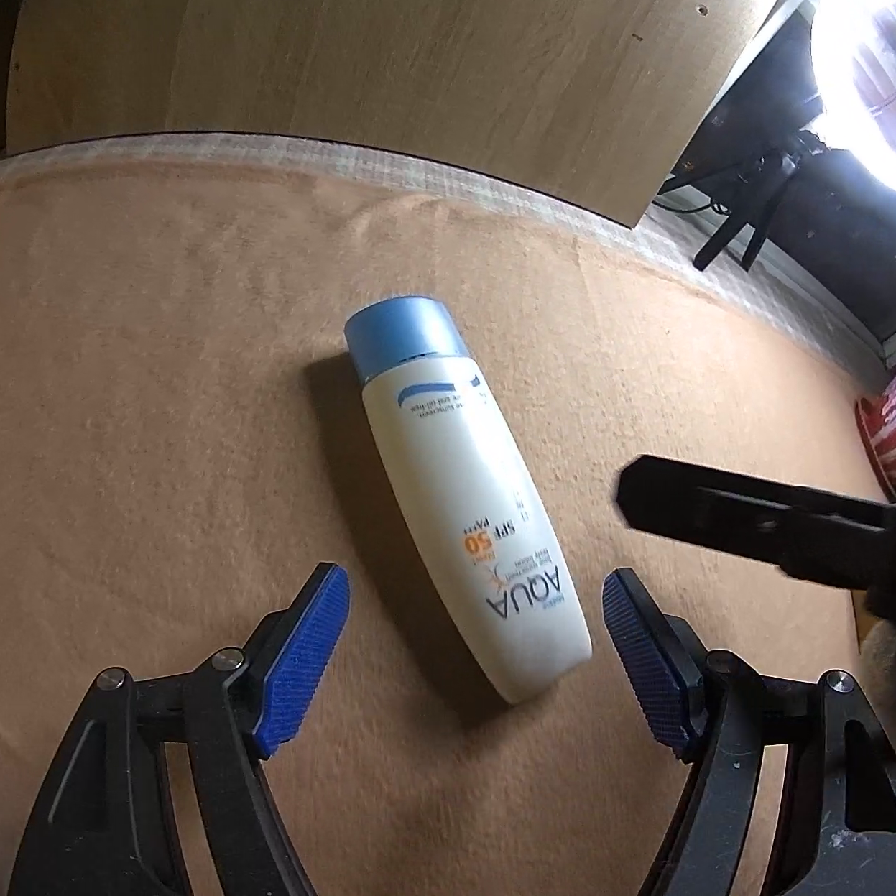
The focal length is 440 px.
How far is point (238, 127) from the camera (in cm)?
20.8
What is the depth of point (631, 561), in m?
0.179
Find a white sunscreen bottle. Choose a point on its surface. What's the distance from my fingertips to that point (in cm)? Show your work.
Where the fingertips would meet: at (477, 566), depth ≈ 13.1 cm
White sunscreen bottle: at (460, 478), depth ≈ 13.5 cm
Ahead = object depth − fingertip depth = 13.5 − 13.1 = 0.4 cm
Right of the fingertips ≈ -0.5 cm
Down from the fingertips ≈ -2.6 cm
Straight-line distance = √(ahead² + right² + down²) = √(0.4² + (-0.5)² + (-2.6)²) = 2.7 cm
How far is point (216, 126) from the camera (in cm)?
20.1
